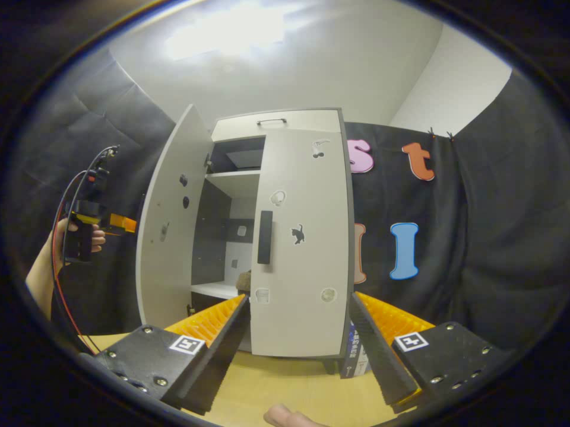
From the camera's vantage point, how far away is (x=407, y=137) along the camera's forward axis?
0.905 m

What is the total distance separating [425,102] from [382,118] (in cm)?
85.8

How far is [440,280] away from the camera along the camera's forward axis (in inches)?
27.15

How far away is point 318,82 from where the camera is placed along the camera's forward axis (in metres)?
1.511

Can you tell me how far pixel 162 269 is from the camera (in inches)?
15.99

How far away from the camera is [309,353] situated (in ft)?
1.229

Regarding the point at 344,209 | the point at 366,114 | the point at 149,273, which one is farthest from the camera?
the point at 366,114

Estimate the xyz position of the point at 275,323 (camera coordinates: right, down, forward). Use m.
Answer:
(-0.028, 0.315, 0.406)

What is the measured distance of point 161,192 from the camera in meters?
0.421

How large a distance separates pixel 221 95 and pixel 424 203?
7.338 feet

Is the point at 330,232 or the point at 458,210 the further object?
the point at 458,210

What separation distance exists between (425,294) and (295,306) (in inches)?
30.42

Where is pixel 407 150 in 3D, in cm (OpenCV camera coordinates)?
(70.4, -42.3, 88.2)

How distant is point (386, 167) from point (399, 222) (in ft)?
1.116

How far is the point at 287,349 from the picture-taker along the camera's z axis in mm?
379

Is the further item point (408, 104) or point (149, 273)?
point (408, 104)

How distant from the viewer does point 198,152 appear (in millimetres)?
579

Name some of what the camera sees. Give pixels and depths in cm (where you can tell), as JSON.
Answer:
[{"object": "shoe cabinet", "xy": [279, 237], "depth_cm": 47.5}, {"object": "counter", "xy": [285, 388]}, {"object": "dark box", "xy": [353, 353], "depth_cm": 39.0}]
